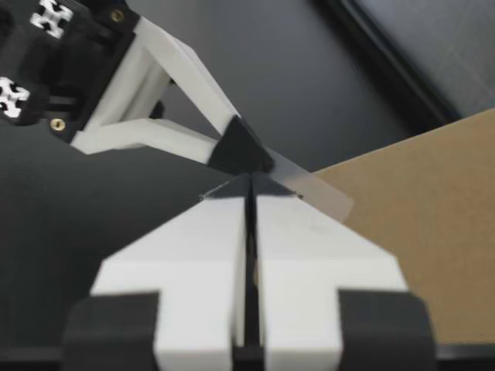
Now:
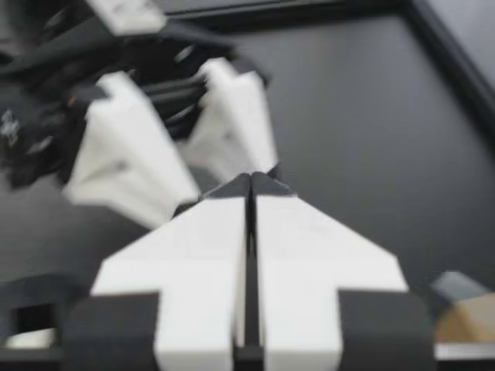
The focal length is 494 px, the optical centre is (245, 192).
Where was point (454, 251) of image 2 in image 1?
[315, 157]
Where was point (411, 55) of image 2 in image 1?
out of view
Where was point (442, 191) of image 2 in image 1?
[300, 98]
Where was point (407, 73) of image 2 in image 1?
out of view
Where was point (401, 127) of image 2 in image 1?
[255, 39]
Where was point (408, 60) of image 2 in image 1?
out of view
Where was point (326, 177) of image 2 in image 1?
[175, 101]
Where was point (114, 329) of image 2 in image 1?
on the gripper
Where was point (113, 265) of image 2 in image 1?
on the gripper
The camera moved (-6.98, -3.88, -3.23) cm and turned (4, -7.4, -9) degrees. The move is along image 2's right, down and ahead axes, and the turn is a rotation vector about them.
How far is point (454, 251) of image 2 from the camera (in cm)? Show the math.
Same point in image 1: (315, 157)
Lens distortion: small
Corrected for the turn = (315, 157) rotated by (-4, 7.4, 9) degrees = (383, 208)
Parallax in x = 383 - 454 = -71 px
Pixels from centre = 383 - 245 = 138 px
Depth = (focal length · move right - pixels from centre · move ahead) / parallax = (494 · (-6.98) - 138 · (-3.23)) / (-71) = (-3448.12 - (-445.74)) / (-71) = -3002.38 / (-71) = 42.3 cm
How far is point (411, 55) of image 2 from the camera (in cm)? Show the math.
Same point in image 1: out of view, so can't triangulate
Estimated depth ≈ 57.2 cm
